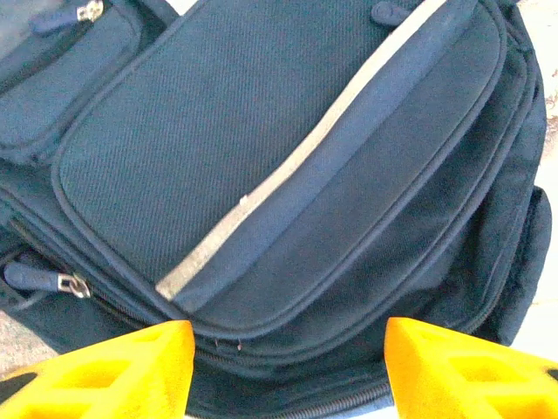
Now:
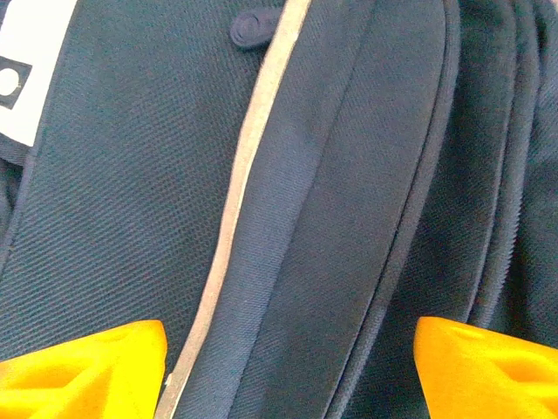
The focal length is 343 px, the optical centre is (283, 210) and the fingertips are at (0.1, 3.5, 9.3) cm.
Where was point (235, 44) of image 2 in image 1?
[371, 17]
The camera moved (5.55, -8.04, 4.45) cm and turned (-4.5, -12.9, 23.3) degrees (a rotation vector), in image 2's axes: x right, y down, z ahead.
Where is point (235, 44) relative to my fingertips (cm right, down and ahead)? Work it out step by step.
Match in image 1: (371, 17)
Lens distortion: small
Corrected for the turn = (371, 17) rotated by (4.5, 12.9, -23.3) degrees = (362, -71)
Shift in x = 362 - 235 = 127 px
Pixels from centre = 362 - 283 = 79 px
Depth = (focal length * move right - pixels from centre * move ahead) / shift = (343 * 5.55 - 79 * 4.45) / 127 = (1903.65 - 351.55) / 127 = 1552.1 / 127 = 12.2 cm
Right of the camera = (x - centre x) * depth / focal length = (235 - 283) * 12.2 / 343 = -1.7 cm
Down from the camera = (y - centre y) * depth / focal length = (44 - 210) * 12.2 / 343 = -5.9 cm
From the fingertips = (right, down, depth) - fingertips = (-1.7, -5.9, 12.2) - (0.1, 3.5, 9.3) = (-1.8, -9.4, 2.9) cm
Between the fingers? no
